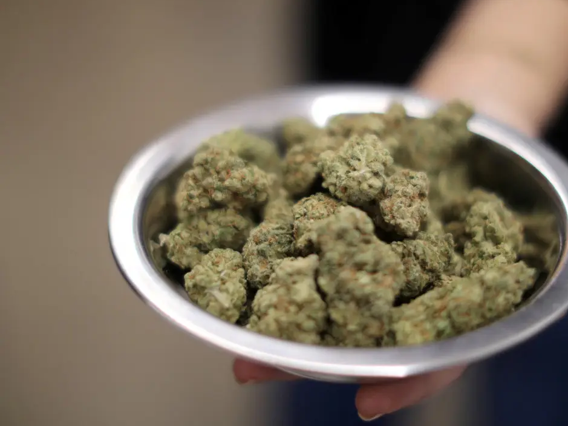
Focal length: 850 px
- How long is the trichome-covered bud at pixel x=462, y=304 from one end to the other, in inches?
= 1.9
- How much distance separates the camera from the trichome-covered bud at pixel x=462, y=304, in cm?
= 26.0
